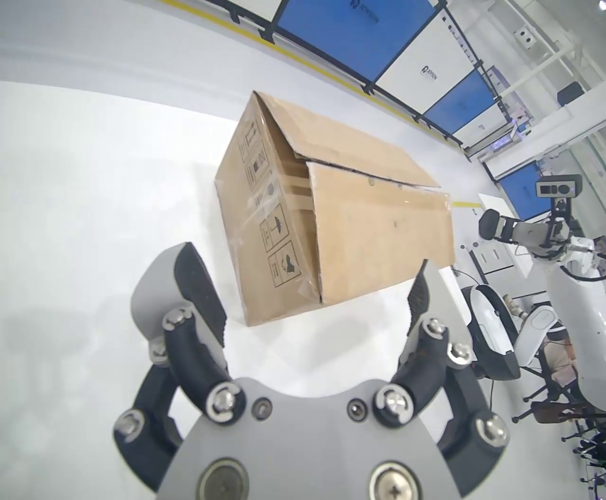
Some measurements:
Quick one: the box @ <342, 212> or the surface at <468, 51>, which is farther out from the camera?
the surface at <468, 51>
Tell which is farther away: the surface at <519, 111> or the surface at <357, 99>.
the surface at <519, 111>
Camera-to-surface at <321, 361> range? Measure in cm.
about 35.2 centimeters
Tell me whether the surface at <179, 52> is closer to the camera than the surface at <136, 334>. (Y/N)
N
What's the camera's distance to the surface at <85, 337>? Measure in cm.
about 20.7 centimeters
